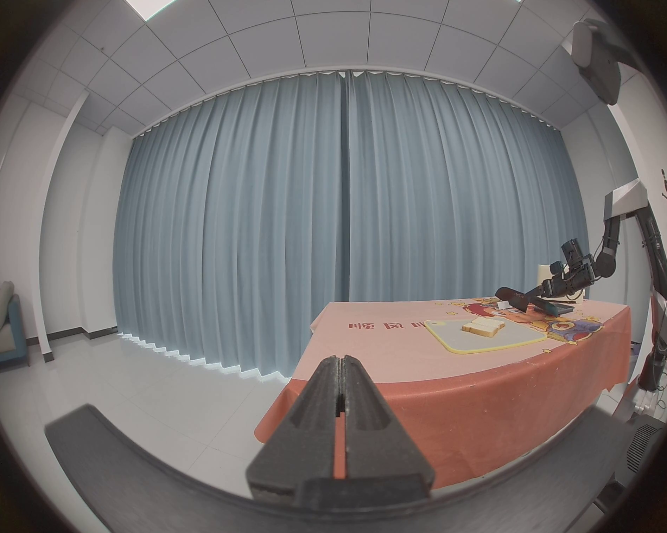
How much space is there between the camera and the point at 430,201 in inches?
47.95

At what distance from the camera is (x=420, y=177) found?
1.24 m

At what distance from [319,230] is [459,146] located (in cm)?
141.3

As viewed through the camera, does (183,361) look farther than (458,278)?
Yes

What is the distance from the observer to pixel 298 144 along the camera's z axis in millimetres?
1307

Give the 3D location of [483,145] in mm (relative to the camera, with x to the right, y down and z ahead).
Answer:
(1362, -1098, 1169)

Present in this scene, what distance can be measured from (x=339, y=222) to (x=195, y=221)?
1.27 m

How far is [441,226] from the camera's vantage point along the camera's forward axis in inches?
48.26

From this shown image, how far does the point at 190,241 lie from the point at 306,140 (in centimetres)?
132.4

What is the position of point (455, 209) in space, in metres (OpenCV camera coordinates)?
(0.923, -0.436, 1.200)

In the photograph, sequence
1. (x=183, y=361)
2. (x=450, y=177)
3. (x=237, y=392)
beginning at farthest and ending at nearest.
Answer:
(x=183, y=361), (x=450, y=177), (x=237, y=392)

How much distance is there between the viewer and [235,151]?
135.6 cm

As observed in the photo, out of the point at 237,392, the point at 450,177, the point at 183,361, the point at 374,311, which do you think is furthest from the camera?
the point at 183,361

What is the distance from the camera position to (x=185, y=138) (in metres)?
1.38

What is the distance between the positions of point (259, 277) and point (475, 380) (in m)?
1.37

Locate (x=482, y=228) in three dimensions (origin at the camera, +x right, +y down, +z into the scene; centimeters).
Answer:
(120.5, -31.0, 121.1)

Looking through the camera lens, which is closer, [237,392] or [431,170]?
[237,392]

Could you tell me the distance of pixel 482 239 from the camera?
1.21 meters

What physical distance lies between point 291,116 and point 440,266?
68.06 inches

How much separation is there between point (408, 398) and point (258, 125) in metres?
2.02

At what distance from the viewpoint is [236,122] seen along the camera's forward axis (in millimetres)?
1341

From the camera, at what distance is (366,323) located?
468 millimetres

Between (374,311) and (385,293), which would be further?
(385,293)
